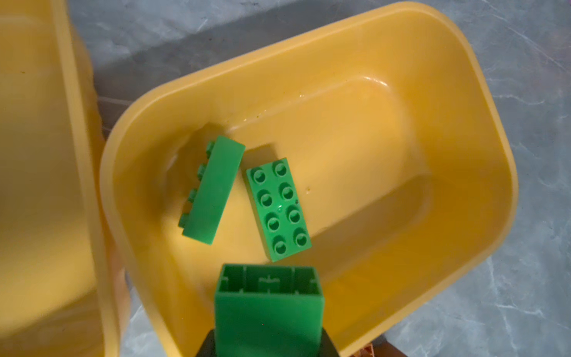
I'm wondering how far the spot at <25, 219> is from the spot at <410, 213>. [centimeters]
approximately 29 cm

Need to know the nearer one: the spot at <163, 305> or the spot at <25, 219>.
the spot at <163, 305>

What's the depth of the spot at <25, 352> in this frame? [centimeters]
approximately 14 cm

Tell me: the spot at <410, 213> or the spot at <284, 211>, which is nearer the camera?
the spot at <284, 211>

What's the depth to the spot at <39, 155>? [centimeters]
approximately 16 cm

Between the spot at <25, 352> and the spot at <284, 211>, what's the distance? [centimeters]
approximately 18 cm

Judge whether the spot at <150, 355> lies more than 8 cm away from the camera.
yes

